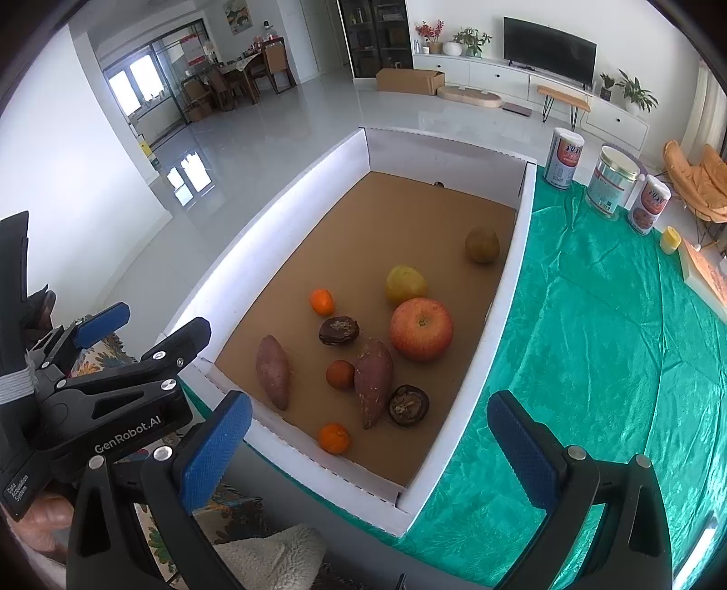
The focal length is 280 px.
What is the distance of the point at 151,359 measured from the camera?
0.102m

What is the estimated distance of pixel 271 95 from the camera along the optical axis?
2.926 m

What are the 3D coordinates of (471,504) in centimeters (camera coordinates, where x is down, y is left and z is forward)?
(19.7, -10.6, 22.3)

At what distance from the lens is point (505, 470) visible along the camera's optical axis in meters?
0.234

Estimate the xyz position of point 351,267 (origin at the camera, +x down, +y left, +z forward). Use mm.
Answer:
(-62, 24, 384)

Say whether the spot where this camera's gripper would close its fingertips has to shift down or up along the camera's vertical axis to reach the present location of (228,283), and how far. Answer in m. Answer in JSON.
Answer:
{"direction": "up", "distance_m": 0.073}

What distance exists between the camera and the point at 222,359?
13.33 inches

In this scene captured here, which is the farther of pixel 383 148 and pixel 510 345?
pixel 383 148

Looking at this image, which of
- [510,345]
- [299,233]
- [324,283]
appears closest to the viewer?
[510,345]

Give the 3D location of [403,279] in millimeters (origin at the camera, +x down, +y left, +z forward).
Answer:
(-37, -40, 316)

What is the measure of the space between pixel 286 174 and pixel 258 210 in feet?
1.173

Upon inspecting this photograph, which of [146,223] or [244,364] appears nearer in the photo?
[244,364]

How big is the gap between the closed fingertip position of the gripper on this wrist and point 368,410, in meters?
0.145

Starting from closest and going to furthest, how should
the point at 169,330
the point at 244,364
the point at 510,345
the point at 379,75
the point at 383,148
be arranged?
the point at 169,330 < the point at 510,345 < the point at 244,364 < the point at 383,148 < the point at 379,75

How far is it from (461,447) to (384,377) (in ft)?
0.370

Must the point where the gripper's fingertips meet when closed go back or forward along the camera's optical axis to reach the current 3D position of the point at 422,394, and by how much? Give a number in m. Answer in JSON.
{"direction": "forward", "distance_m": 0.135}

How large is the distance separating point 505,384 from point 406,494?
180 mm

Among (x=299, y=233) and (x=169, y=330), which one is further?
(x=299, y=233)

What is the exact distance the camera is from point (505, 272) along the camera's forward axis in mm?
236

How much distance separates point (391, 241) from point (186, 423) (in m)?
0.359

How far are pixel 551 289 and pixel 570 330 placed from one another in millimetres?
66

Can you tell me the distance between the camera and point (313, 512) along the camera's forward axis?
69.6 centimetres

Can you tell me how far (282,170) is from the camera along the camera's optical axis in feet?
5.250

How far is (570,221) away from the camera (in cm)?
38.5

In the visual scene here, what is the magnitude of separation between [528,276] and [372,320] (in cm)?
22.7

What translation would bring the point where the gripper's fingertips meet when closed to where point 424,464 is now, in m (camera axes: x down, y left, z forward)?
(0.069, -0.038, 0.042)

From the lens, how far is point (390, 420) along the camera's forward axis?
0.903ft
